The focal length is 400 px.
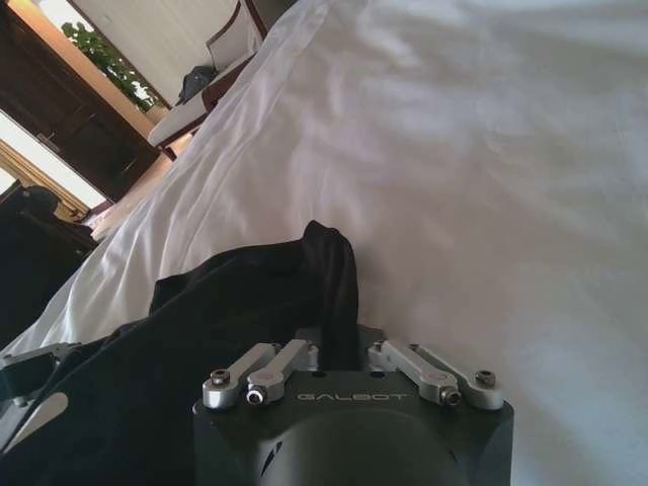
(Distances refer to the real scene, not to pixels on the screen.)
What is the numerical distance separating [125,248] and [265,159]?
281mm

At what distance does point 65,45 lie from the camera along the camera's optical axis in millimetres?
4192

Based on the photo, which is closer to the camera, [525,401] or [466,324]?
[525,401]

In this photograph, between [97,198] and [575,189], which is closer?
[575,189]

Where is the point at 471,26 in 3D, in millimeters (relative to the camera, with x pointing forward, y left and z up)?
(382, -148, 214)

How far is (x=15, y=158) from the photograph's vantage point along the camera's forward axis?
13.767ft

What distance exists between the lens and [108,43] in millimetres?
3858

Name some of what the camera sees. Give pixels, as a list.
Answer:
- shirt (252, 305)

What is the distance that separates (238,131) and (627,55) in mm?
542

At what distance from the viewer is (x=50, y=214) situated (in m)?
3.088

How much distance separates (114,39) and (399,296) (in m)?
4.592

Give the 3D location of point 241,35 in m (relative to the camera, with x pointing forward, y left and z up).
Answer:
(3.321, 0.655, 1.774)

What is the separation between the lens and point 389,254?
24.7 cm

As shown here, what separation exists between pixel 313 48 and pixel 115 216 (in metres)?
3.951

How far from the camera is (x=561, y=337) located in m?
0.155

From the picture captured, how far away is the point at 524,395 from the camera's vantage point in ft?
0.490

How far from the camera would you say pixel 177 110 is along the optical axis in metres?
3.541
